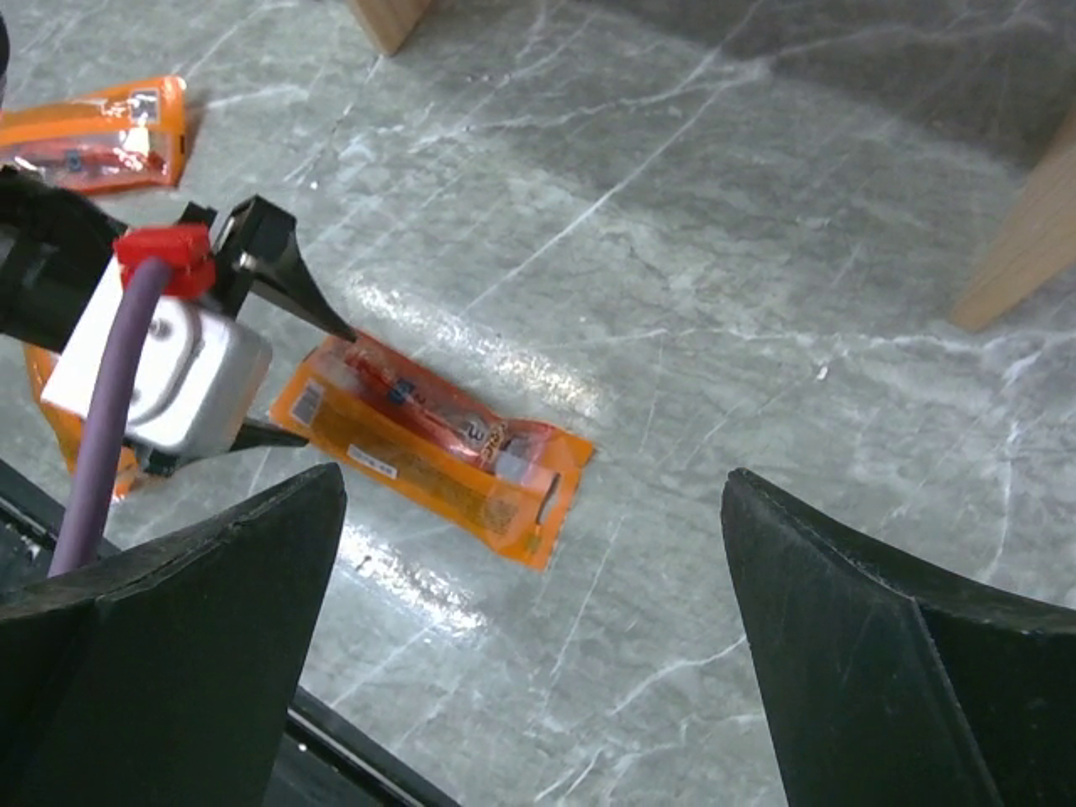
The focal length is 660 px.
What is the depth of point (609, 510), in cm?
34.5
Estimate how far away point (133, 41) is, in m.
0.485
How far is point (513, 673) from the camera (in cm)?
33.7
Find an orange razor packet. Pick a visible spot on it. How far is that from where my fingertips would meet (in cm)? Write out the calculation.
Where the fingertips would meet: at (527, 482), depth ≈ 14.9 cm
Orange razor packet: at (501, 478), depth ≈ 34.2 cm
Ahead = object depth − fingertip depth = 34.2 − 14.9 = 19.3 cm
Right of the fingertips ≈ -2.0 cm
Down from the fingertips ≈ 2.2 cm
Distance = √(ahead² + right² + down²) = √(19.3² + (-2.0)² + 2.2²) = 19.5 cm
